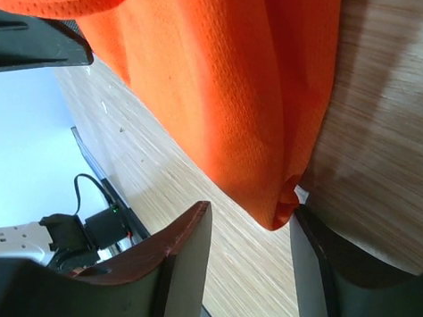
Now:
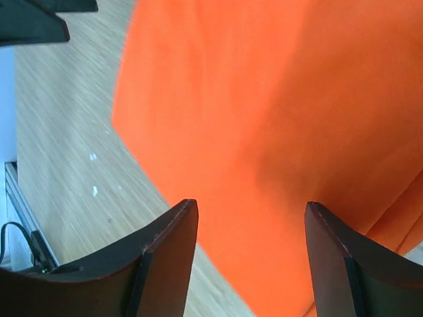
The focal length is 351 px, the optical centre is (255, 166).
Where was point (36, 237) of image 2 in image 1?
[105, 184]
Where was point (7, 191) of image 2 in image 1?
[82, 154]
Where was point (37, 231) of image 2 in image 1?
[105, 179]
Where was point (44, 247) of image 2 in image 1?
[113, 192]
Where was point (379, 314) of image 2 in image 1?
on the gripper
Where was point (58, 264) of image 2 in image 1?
[125, 202]
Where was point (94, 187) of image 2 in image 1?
[103, 104]
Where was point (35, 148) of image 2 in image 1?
[72, 98]
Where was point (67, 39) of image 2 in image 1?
moved
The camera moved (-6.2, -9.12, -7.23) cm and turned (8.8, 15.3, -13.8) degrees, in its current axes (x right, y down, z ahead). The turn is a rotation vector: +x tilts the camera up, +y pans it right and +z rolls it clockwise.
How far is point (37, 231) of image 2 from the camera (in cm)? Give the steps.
Same point in image 1: (105, 179)
Lens distortion: small
Without the rotation = (105, 179) rotated by (-8.8, -15.3, 13.8) degrees = (-31, 185)
Shift in x = -31 − 37 = -68 px
Pixels from centre = -31 − 255 = -286 px
Depth = (focal length × move right − pixels from centre × move ahead) / shift = (351 × (-6.2) − (-286) × (-7.23)) / (-68) = (-2176.2 − 2067.78) / (-68) = -4243.98 / (-68) = 62.4 cm
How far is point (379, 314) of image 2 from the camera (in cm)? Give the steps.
Same point in image 1: it moves with the camera, so can't triangulate
Estimated depth ≈ 6.1 cm
